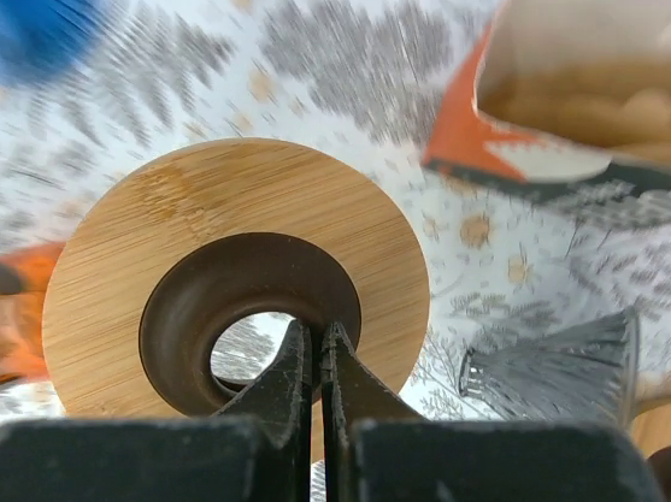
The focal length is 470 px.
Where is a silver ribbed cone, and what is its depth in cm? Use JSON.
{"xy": [576, 372], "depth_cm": 29.1}
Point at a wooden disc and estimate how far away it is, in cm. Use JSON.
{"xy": [207, 192], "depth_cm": 12.6}
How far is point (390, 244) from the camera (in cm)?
14.4
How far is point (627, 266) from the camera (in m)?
0.30
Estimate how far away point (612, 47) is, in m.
0.21
